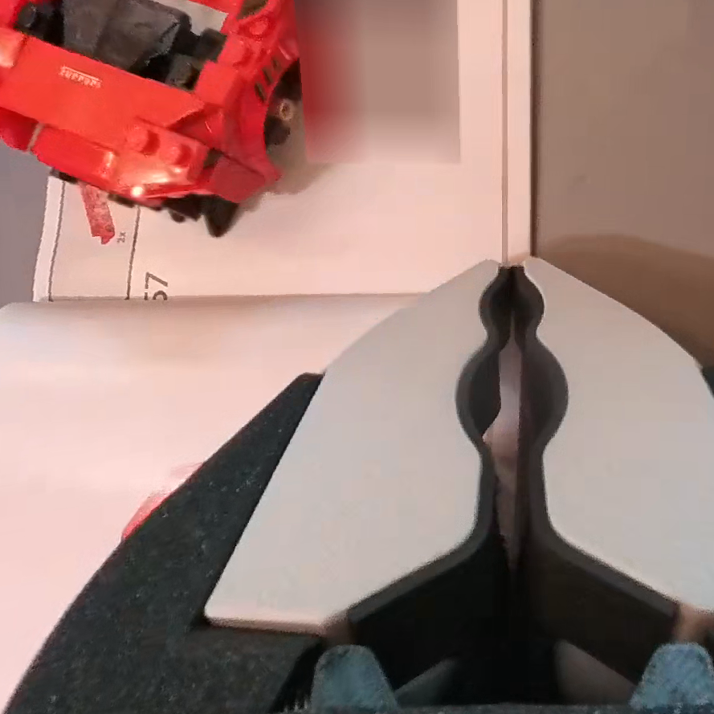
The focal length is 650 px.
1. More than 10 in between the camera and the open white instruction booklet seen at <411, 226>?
No
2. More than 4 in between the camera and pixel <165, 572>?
No
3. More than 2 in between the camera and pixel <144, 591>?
Yes
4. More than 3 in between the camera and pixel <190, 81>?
Yes
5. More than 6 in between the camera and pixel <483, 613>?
No
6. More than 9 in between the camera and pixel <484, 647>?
No
